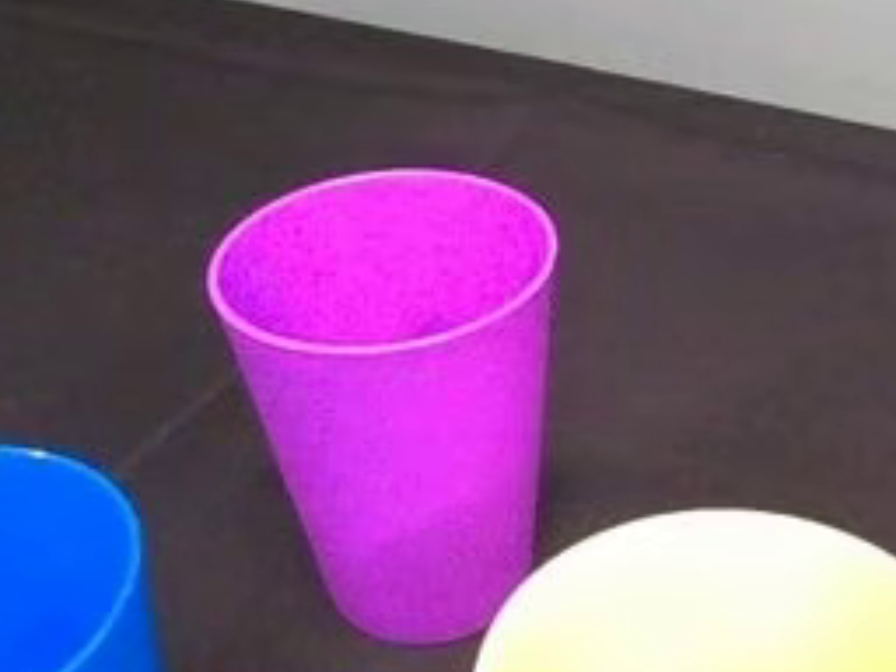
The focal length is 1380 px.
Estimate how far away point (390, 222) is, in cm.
28.0
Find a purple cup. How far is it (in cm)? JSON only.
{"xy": [386, 302], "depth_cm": 28.9}
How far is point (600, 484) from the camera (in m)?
0.327
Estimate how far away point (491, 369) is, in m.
0.241
